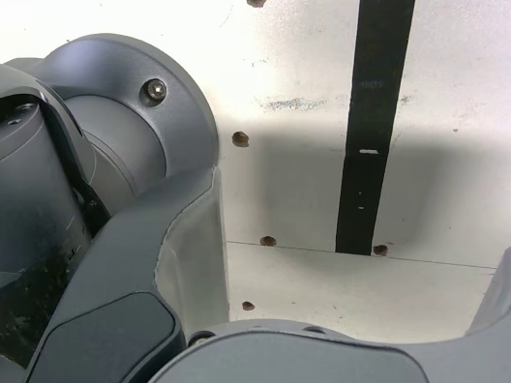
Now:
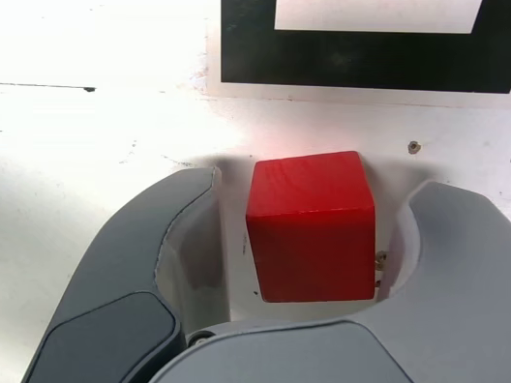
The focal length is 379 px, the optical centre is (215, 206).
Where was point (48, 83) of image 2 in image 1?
out of view
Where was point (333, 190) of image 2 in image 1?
out of view
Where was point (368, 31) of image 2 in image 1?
out of view
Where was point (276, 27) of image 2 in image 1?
out of view
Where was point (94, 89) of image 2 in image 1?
out of view
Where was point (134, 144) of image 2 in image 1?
out of view
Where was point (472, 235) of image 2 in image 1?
out of view
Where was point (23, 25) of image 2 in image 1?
out of view
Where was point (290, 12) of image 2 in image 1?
out of view
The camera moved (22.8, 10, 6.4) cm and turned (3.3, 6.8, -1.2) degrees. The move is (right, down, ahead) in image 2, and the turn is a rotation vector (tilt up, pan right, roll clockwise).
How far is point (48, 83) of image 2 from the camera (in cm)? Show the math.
Same point in image 1: out of view, so can't triangulate
Estimated depth ~ 14.9 cm
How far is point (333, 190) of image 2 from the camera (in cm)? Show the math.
Same point in image 1: out of view, so can't triangulate
Estimated depth ~ 12.1 cm
